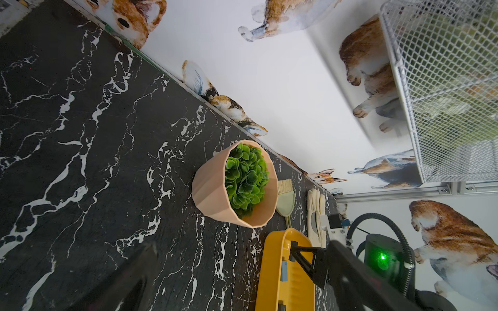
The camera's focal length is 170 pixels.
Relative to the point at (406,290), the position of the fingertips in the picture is higher.
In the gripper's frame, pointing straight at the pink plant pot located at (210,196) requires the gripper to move down.
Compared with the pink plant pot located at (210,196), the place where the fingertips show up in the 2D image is lower.
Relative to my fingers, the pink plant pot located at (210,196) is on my left.
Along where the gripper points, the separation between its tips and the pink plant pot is 0.15 metres.
